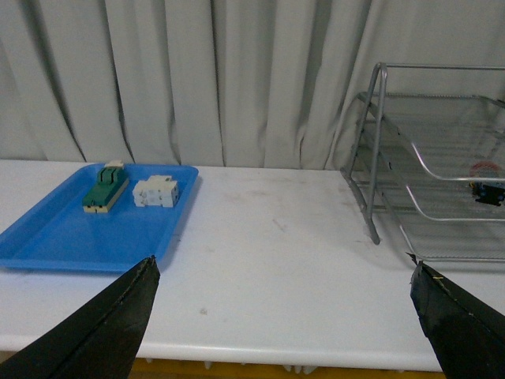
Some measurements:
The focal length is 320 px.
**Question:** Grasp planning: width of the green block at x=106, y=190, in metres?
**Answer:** roughly 0.056 m

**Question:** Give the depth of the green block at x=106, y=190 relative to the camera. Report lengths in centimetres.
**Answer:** Estimated at 60.6 cm.

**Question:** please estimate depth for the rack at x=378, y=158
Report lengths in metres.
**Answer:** 0.541 m or so.

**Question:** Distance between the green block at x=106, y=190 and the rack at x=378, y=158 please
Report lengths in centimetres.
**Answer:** roughly 50.7 cm

